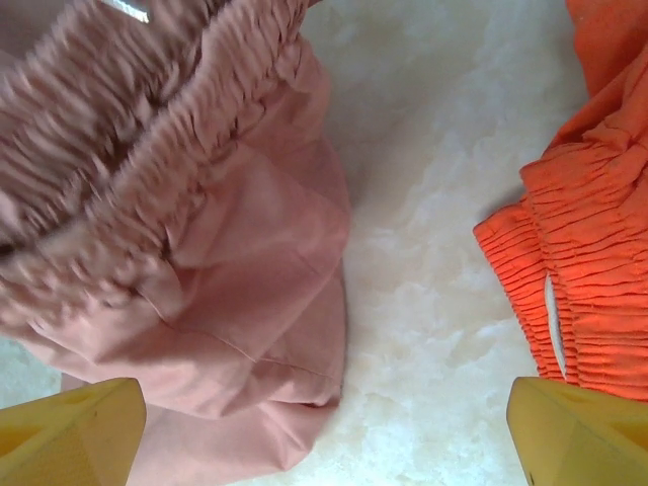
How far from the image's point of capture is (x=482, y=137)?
0.751 ft

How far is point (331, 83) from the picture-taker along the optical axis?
28.2 cm

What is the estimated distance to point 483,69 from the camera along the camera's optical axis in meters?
0.231

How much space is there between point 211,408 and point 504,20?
25.6 centimetres

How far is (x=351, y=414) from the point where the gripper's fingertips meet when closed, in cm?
17.7

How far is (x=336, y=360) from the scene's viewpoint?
0.244m

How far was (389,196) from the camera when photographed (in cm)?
25.3

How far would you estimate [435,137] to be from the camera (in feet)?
0.793

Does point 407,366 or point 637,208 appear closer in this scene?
point 637,208

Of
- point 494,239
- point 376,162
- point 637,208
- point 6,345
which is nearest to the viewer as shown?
point 637,208

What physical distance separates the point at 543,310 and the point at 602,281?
0.038 metres

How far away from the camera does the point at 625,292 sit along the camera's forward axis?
0.512ft

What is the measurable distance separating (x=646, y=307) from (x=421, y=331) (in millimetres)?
111

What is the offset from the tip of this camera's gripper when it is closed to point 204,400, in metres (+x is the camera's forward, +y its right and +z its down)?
(0.064, -0.048, 0.025)

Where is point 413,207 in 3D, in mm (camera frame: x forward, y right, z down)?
(245, 55, -25)

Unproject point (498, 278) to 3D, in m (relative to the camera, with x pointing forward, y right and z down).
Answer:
(0.219, 0.096, 0.017)

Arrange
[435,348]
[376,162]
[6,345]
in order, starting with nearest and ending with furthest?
[435,348] < [376,162] < [6,345]

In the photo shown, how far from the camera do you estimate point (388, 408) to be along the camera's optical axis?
24.3 cm

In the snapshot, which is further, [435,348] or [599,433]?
[435,348]

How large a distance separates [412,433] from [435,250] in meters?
0.109

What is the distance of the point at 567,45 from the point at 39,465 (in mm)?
271

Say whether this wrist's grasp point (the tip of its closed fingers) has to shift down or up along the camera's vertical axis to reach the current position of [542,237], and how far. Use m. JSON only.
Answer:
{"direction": "up", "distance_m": 0.040}

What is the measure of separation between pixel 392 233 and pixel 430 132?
0.217ft

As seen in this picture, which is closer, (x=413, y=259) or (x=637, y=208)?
(x=637, y=208)

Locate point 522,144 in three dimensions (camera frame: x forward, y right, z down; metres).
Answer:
(0.218, 0.110, -0.057)

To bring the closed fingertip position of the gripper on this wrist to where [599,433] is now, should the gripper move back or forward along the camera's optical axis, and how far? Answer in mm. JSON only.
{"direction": "back", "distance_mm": 28}

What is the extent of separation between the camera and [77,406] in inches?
2.94
